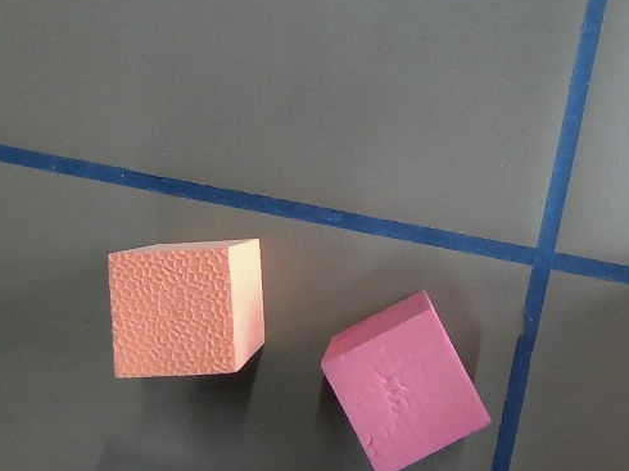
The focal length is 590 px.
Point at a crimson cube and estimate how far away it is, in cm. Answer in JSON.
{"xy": [404, 385], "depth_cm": 28.0}
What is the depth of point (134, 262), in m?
0.28
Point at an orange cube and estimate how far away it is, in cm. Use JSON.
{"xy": [186, 307], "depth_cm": 28.2}
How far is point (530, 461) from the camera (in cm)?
33.5
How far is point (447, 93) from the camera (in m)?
0.33
